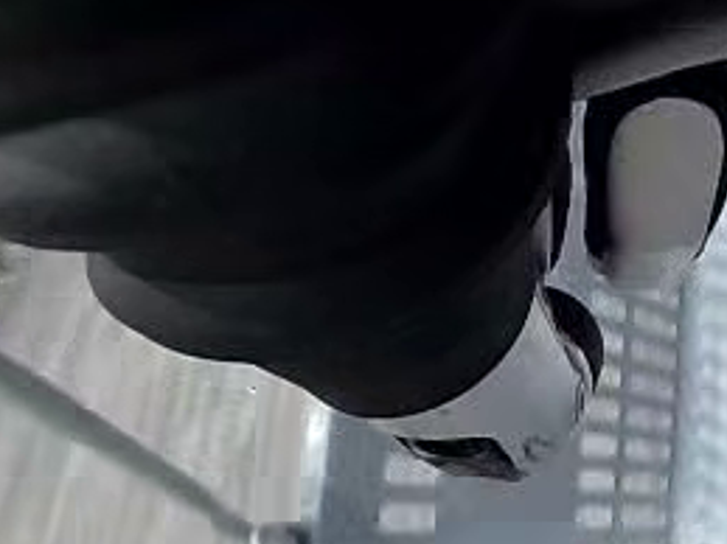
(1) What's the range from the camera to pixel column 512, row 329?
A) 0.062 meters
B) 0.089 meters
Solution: B)
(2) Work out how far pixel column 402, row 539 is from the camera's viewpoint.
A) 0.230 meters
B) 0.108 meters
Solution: A)
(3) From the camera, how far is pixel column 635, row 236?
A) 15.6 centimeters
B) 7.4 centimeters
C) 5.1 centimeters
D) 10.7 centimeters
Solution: D)
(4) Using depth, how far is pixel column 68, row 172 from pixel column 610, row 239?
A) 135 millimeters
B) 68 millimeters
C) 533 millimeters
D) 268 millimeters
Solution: B)
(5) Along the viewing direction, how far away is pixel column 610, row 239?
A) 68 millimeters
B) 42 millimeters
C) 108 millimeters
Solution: C)
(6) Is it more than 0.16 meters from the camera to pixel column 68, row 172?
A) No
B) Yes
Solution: A)
